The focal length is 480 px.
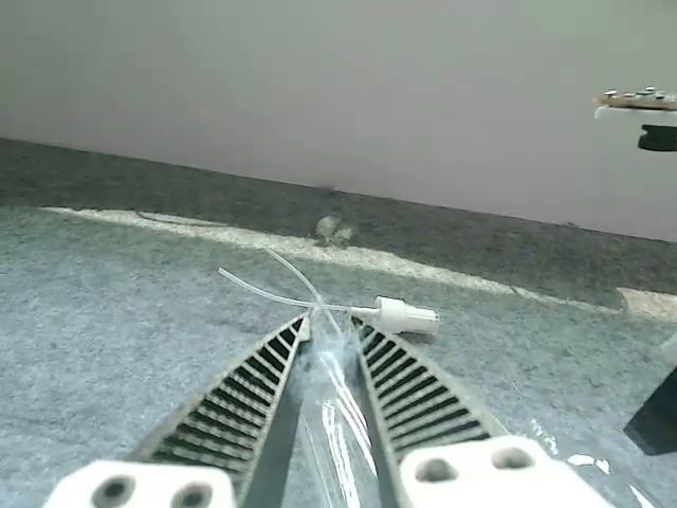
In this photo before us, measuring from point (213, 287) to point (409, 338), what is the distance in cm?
13.7

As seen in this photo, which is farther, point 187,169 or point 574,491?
point 187,169

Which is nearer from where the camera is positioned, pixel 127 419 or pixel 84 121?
pixel 127 419

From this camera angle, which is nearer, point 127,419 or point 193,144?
point 127,419

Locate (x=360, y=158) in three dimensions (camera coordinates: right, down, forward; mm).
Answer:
(20, -90, 454)

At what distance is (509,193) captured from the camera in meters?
0.46

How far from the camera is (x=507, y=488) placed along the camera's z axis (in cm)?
7.1

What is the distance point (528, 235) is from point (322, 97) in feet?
0.75

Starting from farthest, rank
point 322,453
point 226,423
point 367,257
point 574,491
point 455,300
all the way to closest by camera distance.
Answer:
1. point 367,257
2. point 455,300
3. point 322,453
4. point 226,423
5. point 574,491

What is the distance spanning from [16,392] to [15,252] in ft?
0.42

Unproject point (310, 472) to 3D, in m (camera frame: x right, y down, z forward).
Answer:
(-0.013, 0.098, 0.213)

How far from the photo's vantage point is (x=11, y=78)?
1.443 feet

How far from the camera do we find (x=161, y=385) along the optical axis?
0.26 metres

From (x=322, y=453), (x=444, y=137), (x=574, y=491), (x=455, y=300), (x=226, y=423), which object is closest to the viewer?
(x=574, y=491)

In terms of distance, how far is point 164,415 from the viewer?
24.0 centimetres

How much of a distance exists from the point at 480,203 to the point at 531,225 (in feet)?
0.17

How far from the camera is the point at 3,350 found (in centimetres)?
25.9

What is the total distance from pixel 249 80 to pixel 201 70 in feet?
0.14

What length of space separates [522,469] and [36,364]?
0.26 m

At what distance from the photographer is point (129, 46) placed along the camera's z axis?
16.38 inches

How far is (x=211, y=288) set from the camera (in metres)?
0.33

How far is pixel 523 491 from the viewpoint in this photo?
2.76 inches

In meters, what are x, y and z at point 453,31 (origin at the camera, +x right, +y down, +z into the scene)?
(0.093, -0.180, 0.390)
